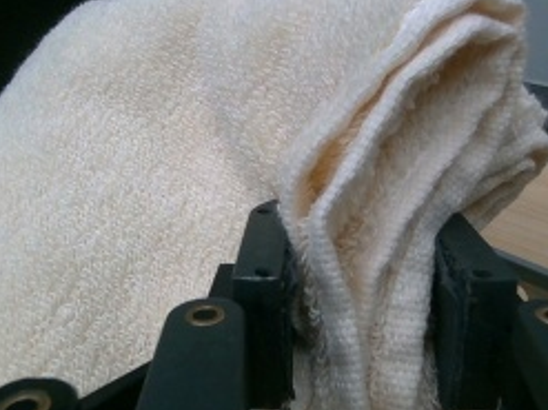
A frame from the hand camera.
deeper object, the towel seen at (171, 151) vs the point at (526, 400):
the towel seen at (171, 151)
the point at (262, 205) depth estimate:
3.9 inches
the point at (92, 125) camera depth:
5.1 inches
